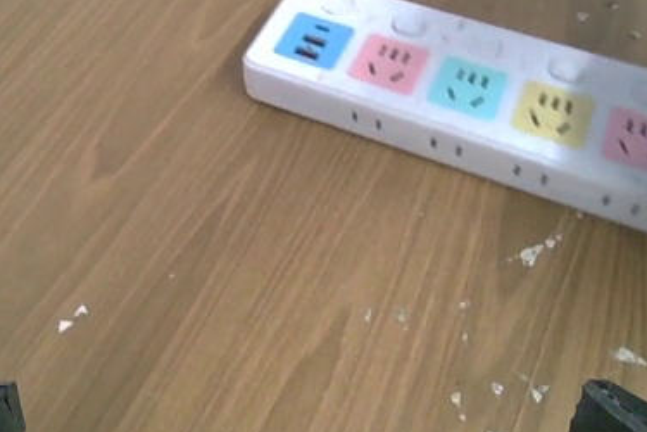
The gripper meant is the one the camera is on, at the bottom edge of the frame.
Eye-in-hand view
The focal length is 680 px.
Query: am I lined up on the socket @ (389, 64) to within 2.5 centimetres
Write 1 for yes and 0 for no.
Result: 0
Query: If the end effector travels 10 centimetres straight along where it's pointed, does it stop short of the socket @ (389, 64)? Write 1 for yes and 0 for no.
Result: 1
